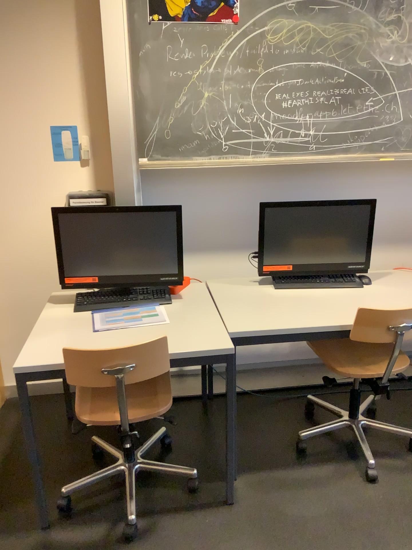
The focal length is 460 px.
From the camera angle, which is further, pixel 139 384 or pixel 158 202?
pixel 158 202

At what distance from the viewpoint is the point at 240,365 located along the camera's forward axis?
2.81m

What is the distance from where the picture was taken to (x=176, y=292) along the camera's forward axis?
226 centimetres

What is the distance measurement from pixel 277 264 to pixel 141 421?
3.34 feet

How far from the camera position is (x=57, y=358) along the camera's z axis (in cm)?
166

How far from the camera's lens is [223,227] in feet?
8.74

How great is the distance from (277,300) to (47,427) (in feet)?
4.52

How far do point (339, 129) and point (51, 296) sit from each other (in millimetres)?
1695

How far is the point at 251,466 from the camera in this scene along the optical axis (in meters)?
2.14

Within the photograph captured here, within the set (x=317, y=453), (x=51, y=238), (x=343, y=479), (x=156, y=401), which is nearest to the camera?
(x=156, y=401)

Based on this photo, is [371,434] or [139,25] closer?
[139,25]

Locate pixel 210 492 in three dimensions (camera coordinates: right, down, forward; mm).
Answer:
(23, 971, 1991)

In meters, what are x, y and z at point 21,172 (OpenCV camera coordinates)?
(-0.98, -0.51, 2.43)

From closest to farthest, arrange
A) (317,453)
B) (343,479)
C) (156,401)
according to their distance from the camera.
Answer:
(156,401), (343,479), (317,453)

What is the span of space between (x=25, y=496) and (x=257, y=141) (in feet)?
6.47

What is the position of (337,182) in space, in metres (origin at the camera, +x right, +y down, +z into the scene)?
(0.77, -0.50, 2.67)

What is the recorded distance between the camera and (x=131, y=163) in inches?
88.1

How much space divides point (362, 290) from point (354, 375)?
1.55 feet

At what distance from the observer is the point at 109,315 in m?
2.02

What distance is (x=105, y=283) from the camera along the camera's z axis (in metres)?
2.20

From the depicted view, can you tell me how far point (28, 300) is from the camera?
2621 millimetres

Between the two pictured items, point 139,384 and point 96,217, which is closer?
point 139,384

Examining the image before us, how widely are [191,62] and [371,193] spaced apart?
130 centimetres
